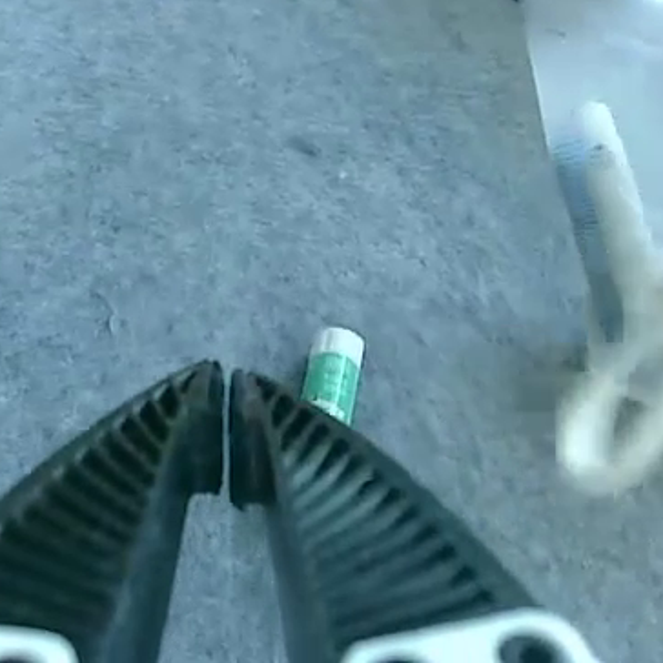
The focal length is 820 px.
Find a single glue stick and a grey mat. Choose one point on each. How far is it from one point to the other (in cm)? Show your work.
Single glue stick: pixel (332, 372), depth ≈ 29.0 cm
Grey mat: pixel (48, 153), depth ≈ 37.4 cm
Offset across the image ≈ 15.1 cm
Depth offset = 37.4 - 29.0 = 8.4 cm
Total distance = √(offset across the image² + depth offset²) = √(15.1² + 8.4²) = 17.3 cm
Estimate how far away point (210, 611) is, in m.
0.250
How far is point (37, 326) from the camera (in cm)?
31.3
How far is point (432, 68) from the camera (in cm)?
44.8
